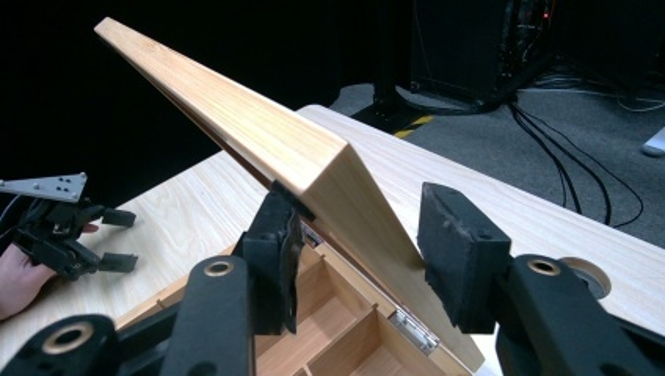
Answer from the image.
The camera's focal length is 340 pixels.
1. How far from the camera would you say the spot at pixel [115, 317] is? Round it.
40 cm.
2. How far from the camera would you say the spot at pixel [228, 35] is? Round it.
115 cm.
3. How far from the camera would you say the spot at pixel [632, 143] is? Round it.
132 cm.
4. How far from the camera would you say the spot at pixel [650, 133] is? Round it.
134 cm.
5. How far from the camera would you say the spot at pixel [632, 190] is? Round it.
115 cm.
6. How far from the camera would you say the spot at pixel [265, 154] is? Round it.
7 cm.
